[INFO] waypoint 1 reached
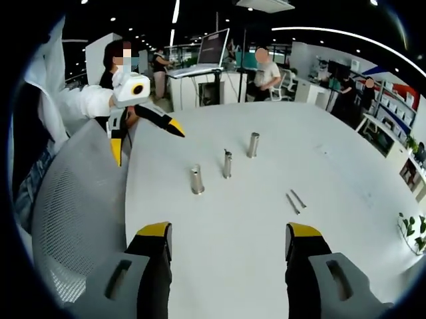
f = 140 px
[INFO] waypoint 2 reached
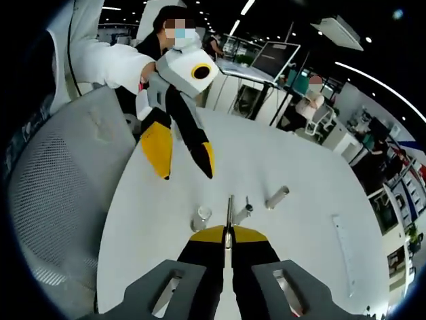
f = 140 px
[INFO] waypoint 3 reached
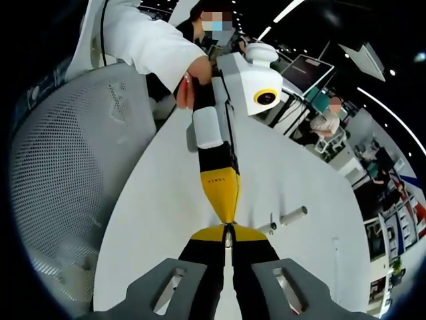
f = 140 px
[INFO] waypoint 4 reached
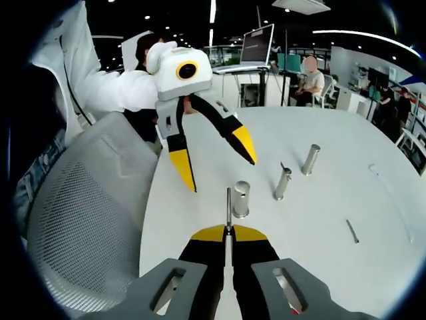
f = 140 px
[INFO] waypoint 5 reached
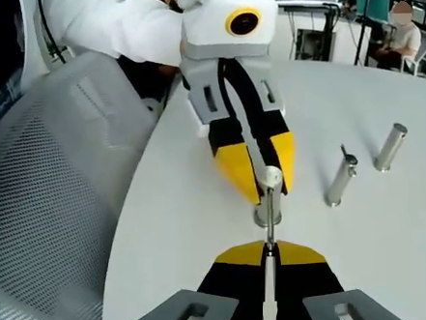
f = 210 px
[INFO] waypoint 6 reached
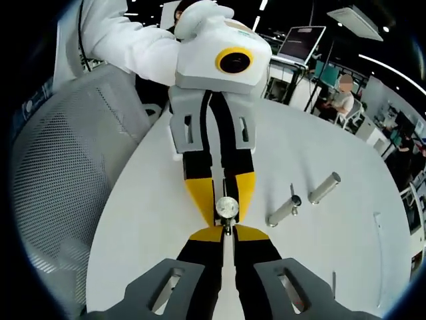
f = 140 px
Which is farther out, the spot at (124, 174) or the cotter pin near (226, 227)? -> It's the spot at (124, 174).
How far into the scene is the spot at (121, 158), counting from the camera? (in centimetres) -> 21.0cm or so.
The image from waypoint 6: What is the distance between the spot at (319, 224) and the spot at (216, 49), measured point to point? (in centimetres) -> About 25.4cm apart.
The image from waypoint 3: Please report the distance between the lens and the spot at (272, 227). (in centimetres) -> It's roughly 18.1cm from the lens.
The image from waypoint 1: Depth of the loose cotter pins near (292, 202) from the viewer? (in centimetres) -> Maybe 25.3cm.
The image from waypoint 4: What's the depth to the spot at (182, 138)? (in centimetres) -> It's roughly 15.4cm from the lens.
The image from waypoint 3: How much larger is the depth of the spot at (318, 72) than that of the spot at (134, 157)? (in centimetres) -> By about 19.9cm.
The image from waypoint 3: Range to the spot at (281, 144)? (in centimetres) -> Looks like 49.7cm.
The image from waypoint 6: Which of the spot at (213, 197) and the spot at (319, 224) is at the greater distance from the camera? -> The spot at (319, 224) lies farther out.
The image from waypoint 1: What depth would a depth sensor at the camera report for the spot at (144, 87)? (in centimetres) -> Close to 21.9cm.
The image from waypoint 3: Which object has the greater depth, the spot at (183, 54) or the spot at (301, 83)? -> Farther: the spot at (301, 83)
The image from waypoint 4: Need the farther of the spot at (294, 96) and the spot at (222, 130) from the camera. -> That would be the spot at (294, 96).
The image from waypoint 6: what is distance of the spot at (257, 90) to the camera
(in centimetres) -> About 96.0cm from the camera.
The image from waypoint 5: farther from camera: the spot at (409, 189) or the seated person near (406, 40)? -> The seated person near (406, 40) is the farther one.
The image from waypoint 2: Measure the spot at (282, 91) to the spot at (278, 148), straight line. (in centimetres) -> Estimated: 167.1cm.
